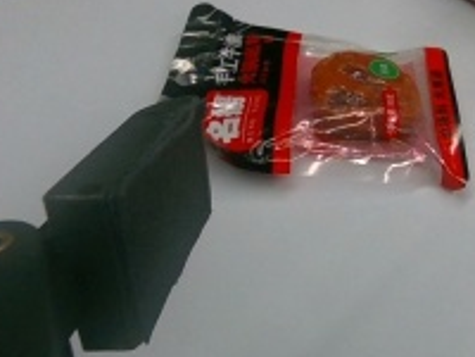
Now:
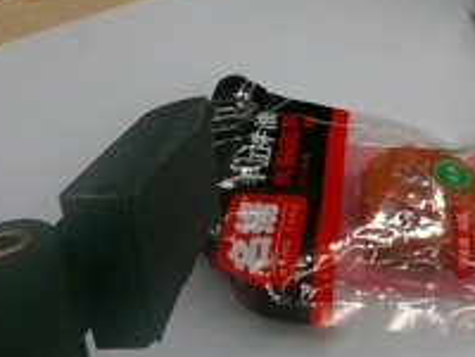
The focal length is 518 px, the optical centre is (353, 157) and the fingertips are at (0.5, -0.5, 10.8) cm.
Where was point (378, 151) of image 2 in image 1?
[325, 56]
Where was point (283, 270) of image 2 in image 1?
[250, 138]
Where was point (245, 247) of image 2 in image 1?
[219, 125]
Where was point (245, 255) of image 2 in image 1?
[220, 131]
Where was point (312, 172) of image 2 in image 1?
[271, 74]
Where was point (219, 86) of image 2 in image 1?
[192, 13]
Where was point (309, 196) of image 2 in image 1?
[270, 90]
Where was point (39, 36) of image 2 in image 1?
out of view
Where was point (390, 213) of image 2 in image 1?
[334, 97]
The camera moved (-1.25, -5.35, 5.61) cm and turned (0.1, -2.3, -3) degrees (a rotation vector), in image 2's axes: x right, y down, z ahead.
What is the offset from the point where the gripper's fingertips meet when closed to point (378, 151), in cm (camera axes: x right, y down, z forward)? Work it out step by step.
Same point in image 1: (325, 56)
Lens distortion: small
Without the rotation = (325, 56) rotated by (-0.1, 2.3, 3) degrees = (351, 56)
Parallax in y = 56 - 151 = -95 px
Pixels from centre = 56 - 157 = -101 px
Depth = (focal length * move down - pixels from centre * move ahead) / parallax = (518 * (-5.35) - (-101) * 5.61) / (-95) = (-2771.3 - (-566.61)) / (-95) = -2204.69 / (-95) = 23.2 cm
Right of the camera = (x - centre x) * depth / focal length = (378 - 353) * 23.2 / 518 = 1.1 cm
Down from the camera = (y - centre y) * depth / focal length = (151 - 157) * 23.2 / 518 = -0.3 cm
From the fingertips = (right, down, depth) - fingertips = (1.1, -0.3, 23.2) - (0.5, -0.5, 10.8) = (0.6, 0.2, 12.4) cm
Is that point where the fingertips would close? no
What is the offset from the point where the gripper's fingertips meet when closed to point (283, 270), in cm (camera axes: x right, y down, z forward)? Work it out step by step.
Same point in image 1: (250, 138)
Lens distortion: small
Without the rotation = (250, 138) rotated by (-0.1, 2.3, 3) degrees = (273, 134)
Parallax in y = 134 - 270 = -136 px
Pixels from centre = 134 - 157 = -23 px
Depth = (focal length * move down - pixels from centre * move ahead) / parallax = (518 * (-5.35) - (-23) * 5.61) / (-136) = (-2771.3 - (-129.03)) / (-136) = -2642.27 / (-136) = 19.4 cm
Right of the camera = (x - centre x) * depth / focal length = (283 - 353) * 19.4 / 518 = -2.6 cm
Down from the camera = (y - centre y) * depth / focal length = (270 - 157) * 19.4 / 518 = 4.2 cm
From the fingertips = (right, down, depth) - fingertips = (-2.6, 4.2, 19.4) - (0.5, -0.5, 10.8) = (-3.1, 4.7, 8.6) cm
Is that point where the fingertips would close? no
